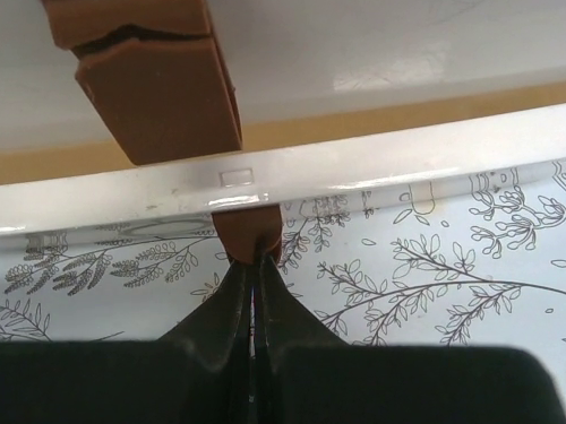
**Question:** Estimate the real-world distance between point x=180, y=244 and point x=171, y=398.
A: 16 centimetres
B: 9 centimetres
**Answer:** A

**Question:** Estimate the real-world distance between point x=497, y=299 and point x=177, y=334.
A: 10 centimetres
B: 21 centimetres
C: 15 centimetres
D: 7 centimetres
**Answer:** C

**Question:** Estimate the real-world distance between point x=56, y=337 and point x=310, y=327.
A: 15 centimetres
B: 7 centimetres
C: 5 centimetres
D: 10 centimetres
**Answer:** A

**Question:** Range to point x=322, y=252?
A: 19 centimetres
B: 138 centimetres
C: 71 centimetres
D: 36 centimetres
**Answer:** A

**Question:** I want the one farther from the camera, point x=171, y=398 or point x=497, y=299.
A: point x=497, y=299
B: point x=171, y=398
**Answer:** A

